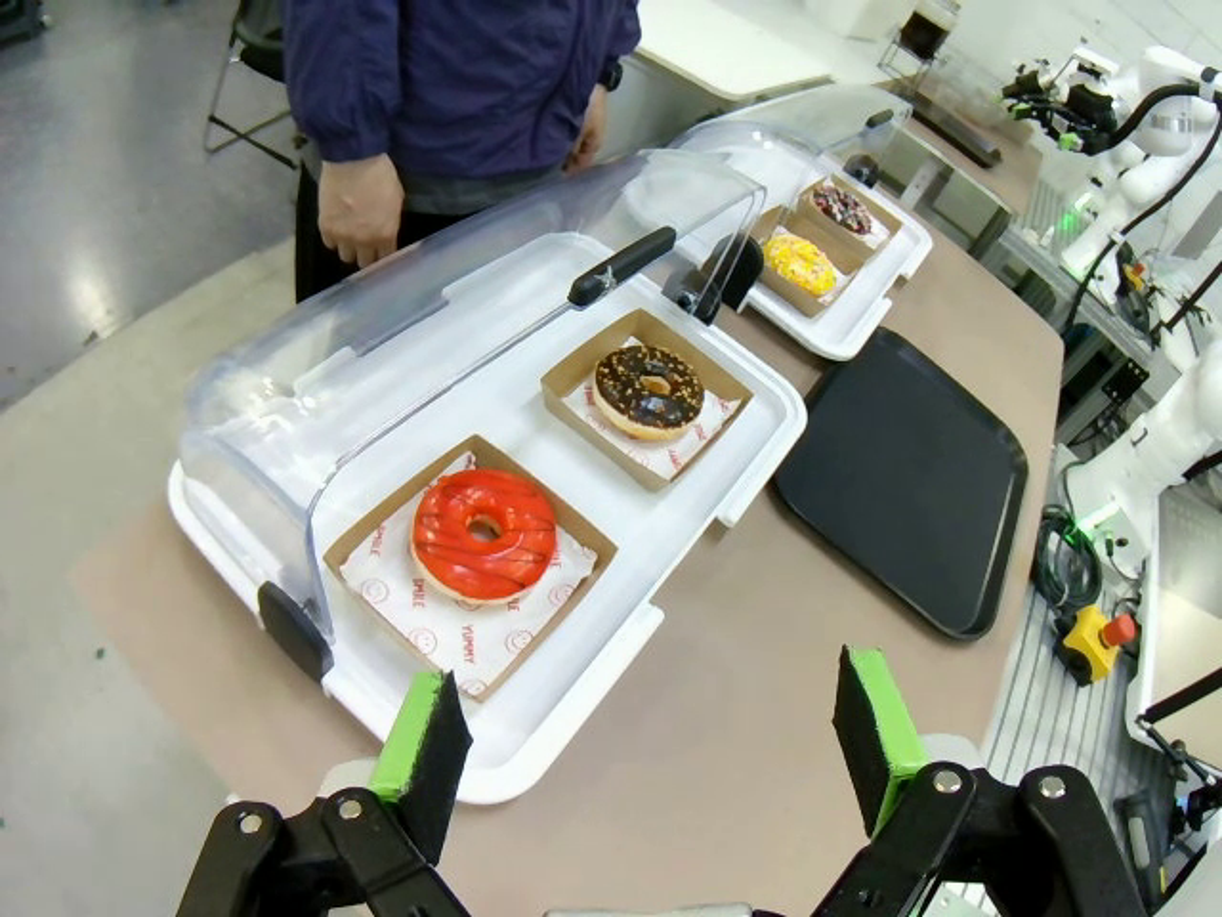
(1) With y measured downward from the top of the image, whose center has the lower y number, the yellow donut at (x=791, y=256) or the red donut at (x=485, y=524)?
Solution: the yellow donut
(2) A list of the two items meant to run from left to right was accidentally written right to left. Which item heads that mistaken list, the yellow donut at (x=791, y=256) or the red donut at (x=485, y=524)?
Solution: the yellow donut
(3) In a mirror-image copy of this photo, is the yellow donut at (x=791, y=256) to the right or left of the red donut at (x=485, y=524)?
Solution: left
